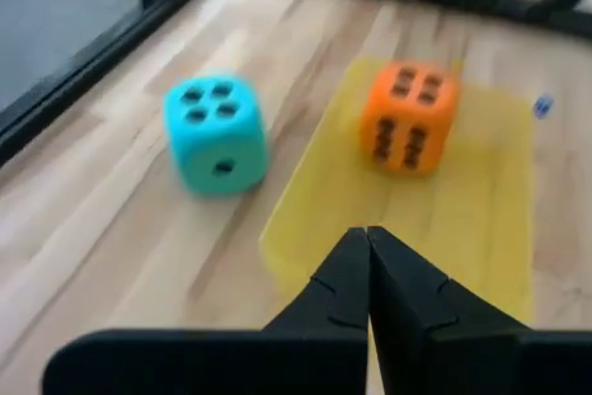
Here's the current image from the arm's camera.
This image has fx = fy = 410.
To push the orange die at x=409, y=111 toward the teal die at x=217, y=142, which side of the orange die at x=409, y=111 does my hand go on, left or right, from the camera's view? Right
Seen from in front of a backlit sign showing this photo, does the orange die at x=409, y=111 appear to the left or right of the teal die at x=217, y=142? Right
